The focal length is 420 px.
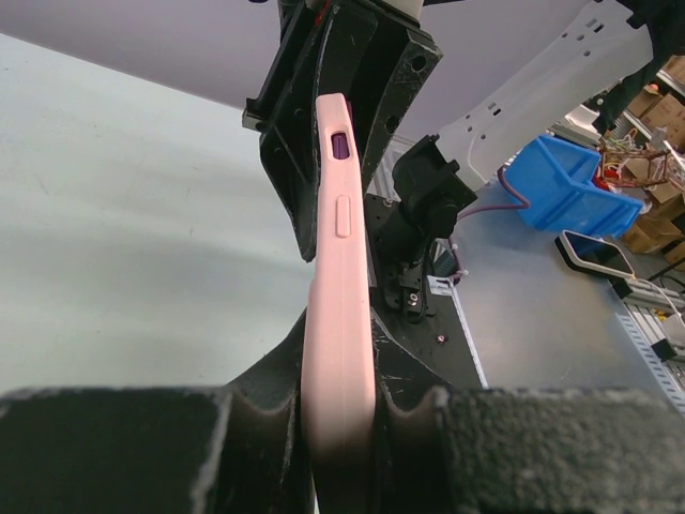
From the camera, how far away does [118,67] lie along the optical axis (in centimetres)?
62.4

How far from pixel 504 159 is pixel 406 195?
0.353 ft

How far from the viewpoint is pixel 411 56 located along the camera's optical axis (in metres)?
0.213

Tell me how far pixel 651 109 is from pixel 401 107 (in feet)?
15.774

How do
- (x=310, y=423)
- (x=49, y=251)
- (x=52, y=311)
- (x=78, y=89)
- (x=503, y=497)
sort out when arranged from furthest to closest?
(x=78, y=89) → (x=49, y=251) → (x=52, y=311) → (x=310, y=423) → (x=503, y=497)

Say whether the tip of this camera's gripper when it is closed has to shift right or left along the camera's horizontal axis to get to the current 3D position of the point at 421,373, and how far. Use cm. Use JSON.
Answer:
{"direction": "right", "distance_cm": 1.7}

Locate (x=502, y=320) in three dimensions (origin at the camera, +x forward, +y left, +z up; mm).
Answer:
(552, -207, -80)

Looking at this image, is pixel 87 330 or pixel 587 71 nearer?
pixel 87 330

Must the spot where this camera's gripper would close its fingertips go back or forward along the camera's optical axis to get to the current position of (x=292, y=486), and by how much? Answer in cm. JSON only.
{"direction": "back", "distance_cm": 8.6}

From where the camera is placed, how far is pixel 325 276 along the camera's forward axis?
8.7 centimetres

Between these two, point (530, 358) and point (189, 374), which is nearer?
point (189, 374)

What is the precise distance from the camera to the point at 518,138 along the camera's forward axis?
41.0 centimetres

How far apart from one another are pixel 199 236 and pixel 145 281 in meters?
0.081

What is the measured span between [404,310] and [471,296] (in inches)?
5.46

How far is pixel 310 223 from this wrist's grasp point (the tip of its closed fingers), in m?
0.078

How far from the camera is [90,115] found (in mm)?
491

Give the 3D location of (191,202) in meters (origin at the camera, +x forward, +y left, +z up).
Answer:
(0.465, 0.173, 0.064)

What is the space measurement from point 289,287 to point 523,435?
418 millimetres

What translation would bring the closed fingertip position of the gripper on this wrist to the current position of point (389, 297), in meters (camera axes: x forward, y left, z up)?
(0.326, -0.050, -0.024)

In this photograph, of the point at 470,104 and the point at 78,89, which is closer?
the point at 78,89

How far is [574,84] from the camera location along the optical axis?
1.219ft

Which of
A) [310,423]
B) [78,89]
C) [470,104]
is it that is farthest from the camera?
[470,104]

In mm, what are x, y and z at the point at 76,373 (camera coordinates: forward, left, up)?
(304, 198, -83)

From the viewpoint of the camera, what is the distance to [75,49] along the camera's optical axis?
59.9 centimetres

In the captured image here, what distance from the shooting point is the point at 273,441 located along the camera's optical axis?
47 mm

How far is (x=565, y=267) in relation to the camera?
0.724 metres

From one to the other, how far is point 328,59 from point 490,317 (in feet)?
1.427
